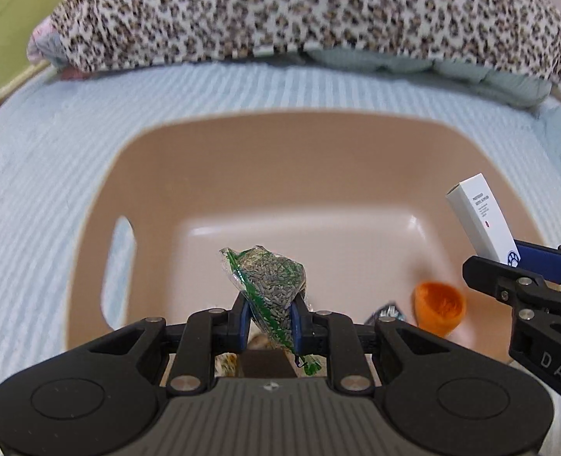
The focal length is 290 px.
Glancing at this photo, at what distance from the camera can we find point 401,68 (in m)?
0.542

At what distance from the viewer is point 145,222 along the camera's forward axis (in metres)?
0.211

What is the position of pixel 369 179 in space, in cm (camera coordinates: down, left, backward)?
(-4.6, -8.5, -26.5)

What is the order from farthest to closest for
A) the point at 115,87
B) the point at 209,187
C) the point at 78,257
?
the point at 115,87
the point at 209,187
the point at 78,257

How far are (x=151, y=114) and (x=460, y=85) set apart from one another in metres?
0.698

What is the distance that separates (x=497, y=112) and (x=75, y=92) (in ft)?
3.251

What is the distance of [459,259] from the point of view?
0.240m

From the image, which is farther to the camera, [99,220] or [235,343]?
[99,220]

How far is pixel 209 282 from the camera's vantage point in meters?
0.245

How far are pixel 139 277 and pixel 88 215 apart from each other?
0.070m

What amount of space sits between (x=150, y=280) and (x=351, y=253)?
18.1 centimetres

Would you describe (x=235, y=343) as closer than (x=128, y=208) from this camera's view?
Yes

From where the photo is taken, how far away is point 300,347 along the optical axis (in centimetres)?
9.5

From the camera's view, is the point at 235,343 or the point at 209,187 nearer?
the point at 235,343

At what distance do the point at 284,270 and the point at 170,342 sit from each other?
0.068 metres

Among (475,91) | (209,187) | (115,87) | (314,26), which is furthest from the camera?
(475,91)

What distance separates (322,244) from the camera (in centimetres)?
27.2

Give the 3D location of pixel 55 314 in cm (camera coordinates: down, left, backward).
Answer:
(8.4, 21.7, -20.7)

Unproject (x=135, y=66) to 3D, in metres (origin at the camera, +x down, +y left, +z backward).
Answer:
(-0.379, 0.336, -0.535)

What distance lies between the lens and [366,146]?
23.6 centimetres

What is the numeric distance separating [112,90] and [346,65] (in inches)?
19.70

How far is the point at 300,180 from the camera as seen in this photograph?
10.14 inches

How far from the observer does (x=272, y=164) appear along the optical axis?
24.1 cm
